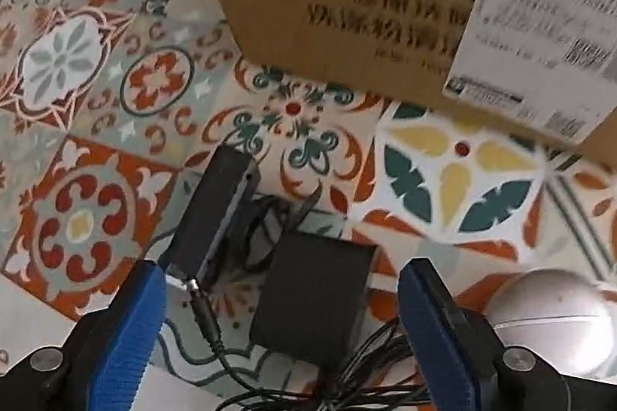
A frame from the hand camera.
### Is the black power adapter seen at (312,293)'s width under 24 mm? Reply YES or NO.
NO

### So how far away from us is the black power adapter seen at (312,293) in this picture? I need it in mm. Answer in a sentence.
The z-distance from the camera to the black power adapter seen at (312,293) is 177 mm.

